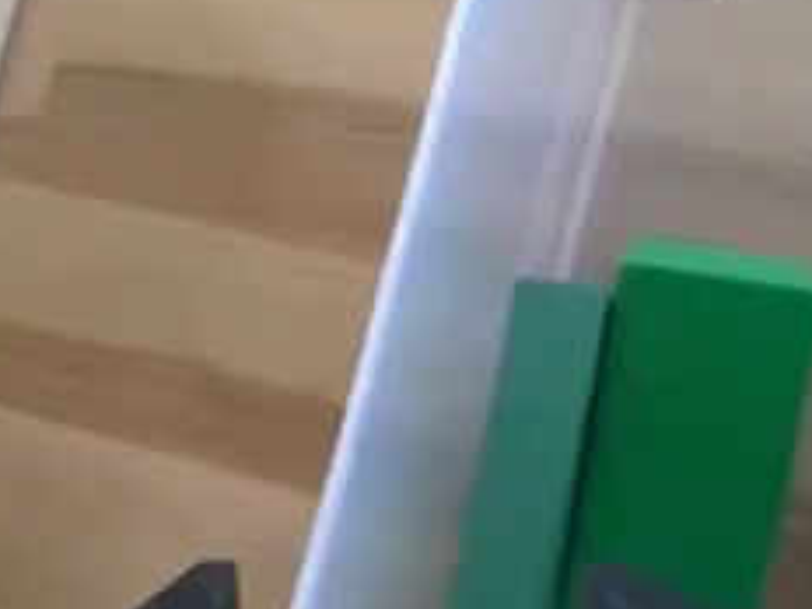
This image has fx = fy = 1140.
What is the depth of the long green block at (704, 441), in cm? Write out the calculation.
Physical size ≈ 2.8 cm
Edge pixels: (595, 421), (791, 457)
Apparent size = √((791 − 595)² + (457 − 421)²) = 199 px
Distance = focal length × physical size ÷ apparent size = 1140 × 2.8 ÷ 199 = 16.0 cm
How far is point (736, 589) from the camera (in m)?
0.167
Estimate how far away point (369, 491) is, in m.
0.132
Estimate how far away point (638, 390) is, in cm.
17.2
